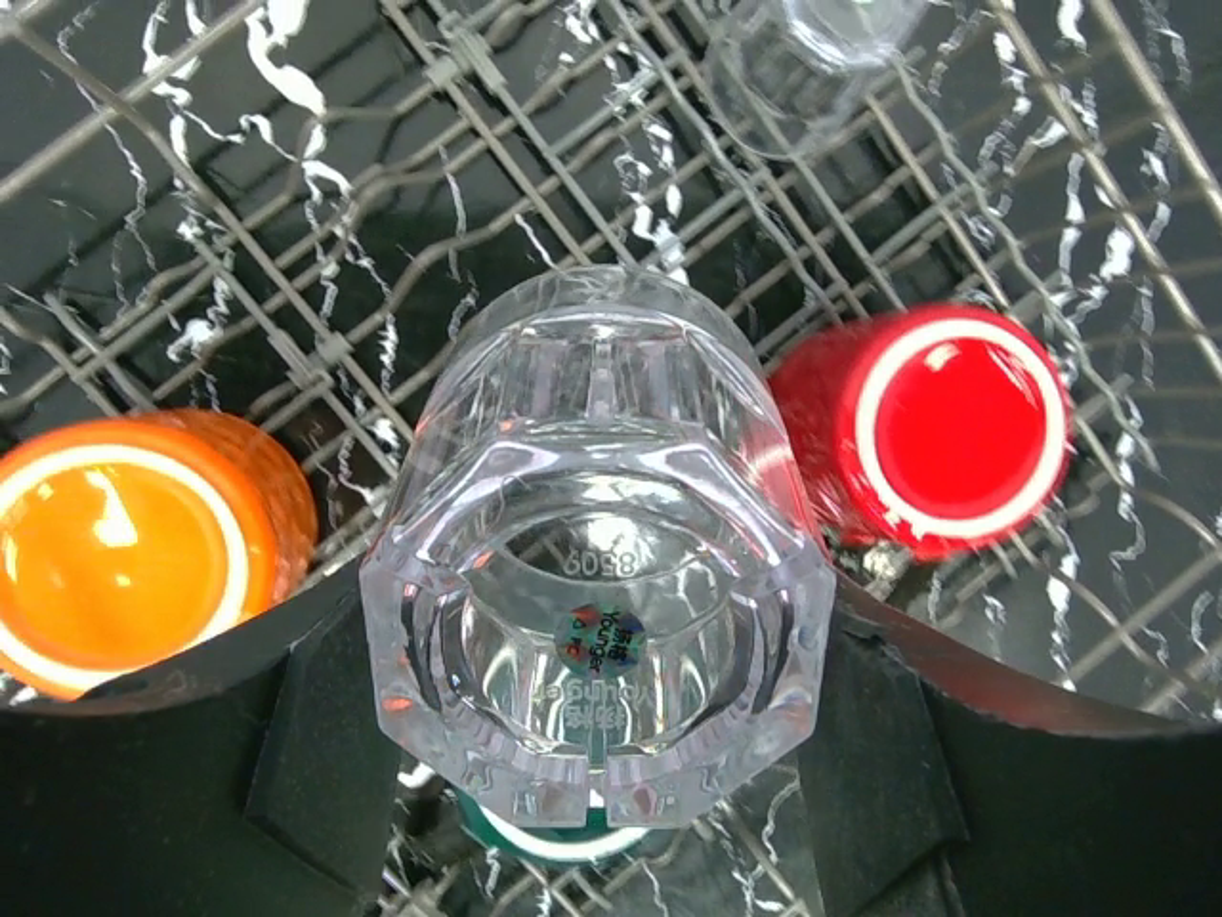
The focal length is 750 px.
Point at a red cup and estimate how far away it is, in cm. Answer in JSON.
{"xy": [927, 415], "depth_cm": 24.1}
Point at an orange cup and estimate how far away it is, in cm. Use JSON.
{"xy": [155, 530], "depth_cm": 21.2}
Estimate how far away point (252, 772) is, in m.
0.03
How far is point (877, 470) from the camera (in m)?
0.24
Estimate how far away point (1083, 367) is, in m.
0.35
